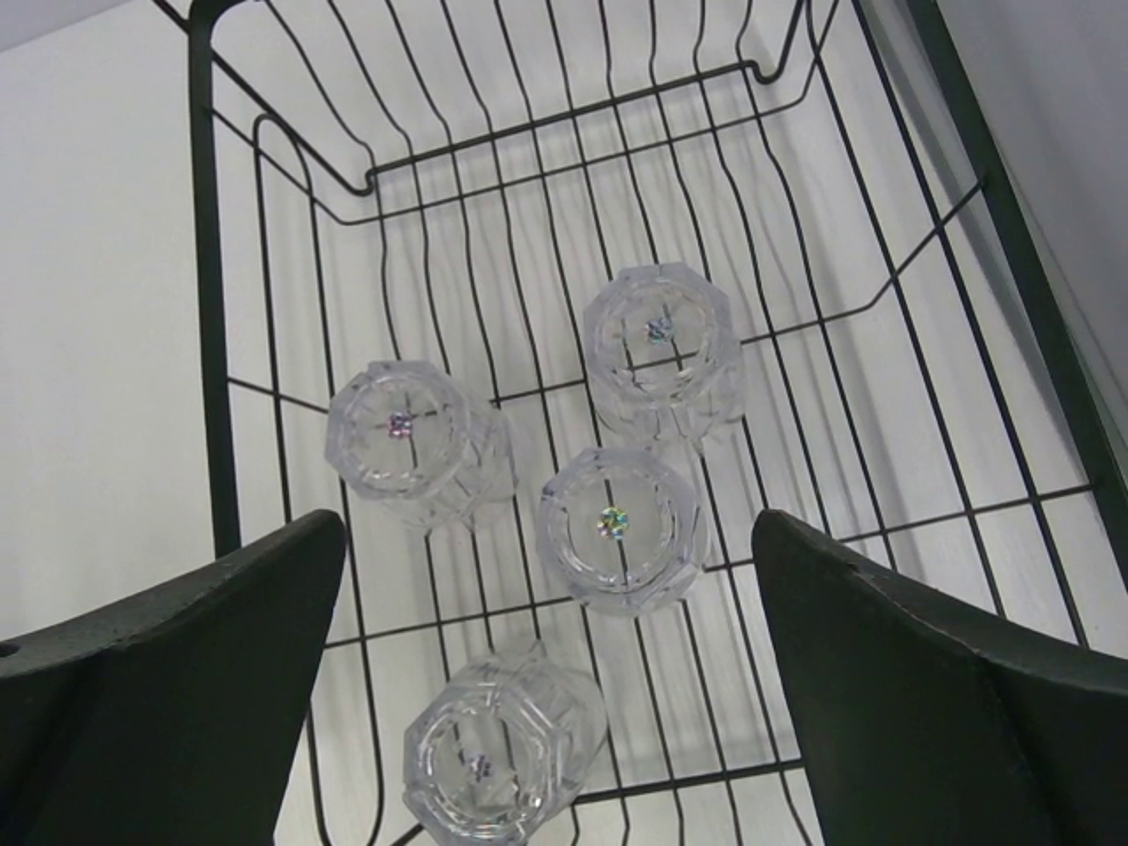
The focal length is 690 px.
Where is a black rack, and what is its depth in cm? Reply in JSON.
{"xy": [455, 185], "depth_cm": 44.7}
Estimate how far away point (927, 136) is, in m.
0.386
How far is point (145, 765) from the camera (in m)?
0.081
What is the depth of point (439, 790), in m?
0.268
